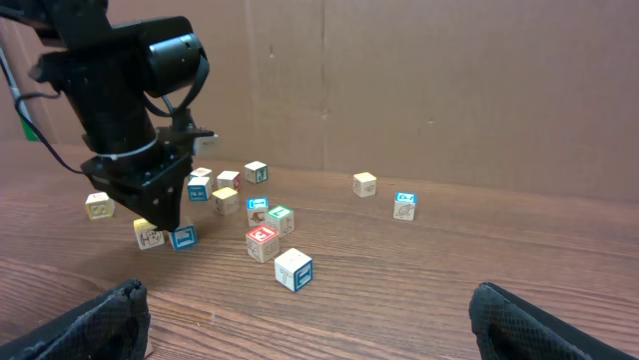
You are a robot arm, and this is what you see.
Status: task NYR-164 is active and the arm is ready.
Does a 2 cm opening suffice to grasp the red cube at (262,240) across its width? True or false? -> false
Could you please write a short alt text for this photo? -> A black robotic arm reaches down near small colorful cubes scattered on a wooden surface.
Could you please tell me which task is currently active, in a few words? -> Task NYR-164
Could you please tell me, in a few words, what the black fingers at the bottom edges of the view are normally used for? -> Gripping and holding objects
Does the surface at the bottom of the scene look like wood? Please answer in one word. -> Yes
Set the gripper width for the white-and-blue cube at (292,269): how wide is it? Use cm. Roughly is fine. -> Approximately 5 cm.
